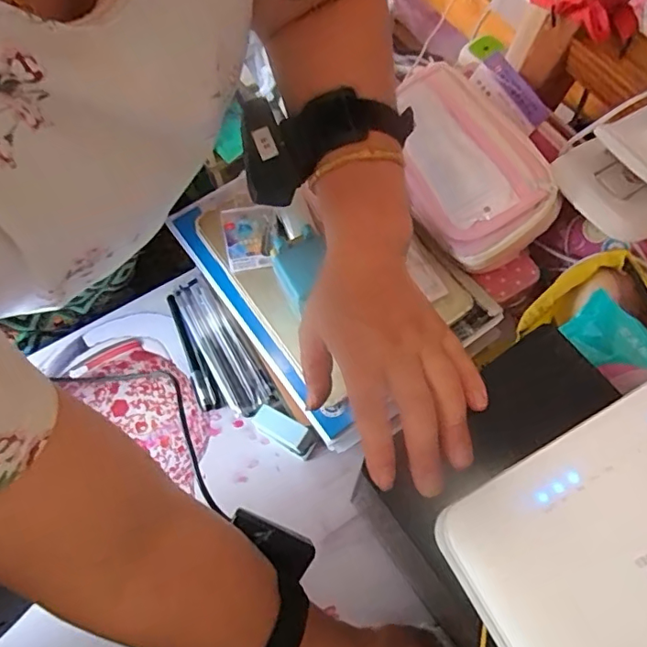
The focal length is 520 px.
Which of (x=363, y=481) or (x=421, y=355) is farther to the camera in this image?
(x=363, y=481)

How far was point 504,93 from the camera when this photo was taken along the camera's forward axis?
528 mm

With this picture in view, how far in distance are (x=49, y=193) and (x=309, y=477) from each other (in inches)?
14.31

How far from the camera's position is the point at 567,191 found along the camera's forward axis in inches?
18.05

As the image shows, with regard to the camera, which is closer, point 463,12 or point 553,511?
point 553,511

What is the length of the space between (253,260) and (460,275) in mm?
204

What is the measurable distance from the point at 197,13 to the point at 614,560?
1.078ft

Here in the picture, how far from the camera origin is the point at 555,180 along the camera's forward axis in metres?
0.464

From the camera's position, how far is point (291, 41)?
0.343 metres

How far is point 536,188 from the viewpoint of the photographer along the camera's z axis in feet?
1.456

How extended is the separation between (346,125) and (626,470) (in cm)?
25.0

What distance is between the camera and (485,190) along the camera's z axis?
0.454m

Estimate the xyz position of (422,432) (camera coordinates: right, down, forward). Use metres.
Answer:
(0.053, 0.058, 0.279)

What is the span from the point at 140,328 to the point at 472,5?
73.4 centimetres

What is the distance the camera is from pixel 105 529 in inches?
10.20

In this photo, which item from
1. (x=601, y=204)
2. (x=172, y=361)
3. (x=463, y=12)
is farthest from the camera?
(x=463, y=12)

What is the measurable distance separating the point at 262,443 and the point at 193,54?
0.367 m

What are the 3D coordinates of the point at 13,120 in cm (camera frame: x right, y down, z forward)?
(-12.3, -8.1, 20.5)

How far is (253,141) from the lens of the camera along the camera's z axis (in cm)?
34.8

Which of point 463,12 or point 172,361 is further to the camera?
point 463,12

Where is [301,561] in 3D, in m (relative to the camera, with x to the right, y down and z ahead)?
(-0.016, 0.179, 0.391)

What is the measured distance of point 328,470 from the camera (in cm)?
51.1

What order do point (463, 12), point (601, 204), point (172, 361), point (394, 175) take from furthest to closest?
point (463, 12) → point (172, 361) → point (601, 204) → point (394, 175)
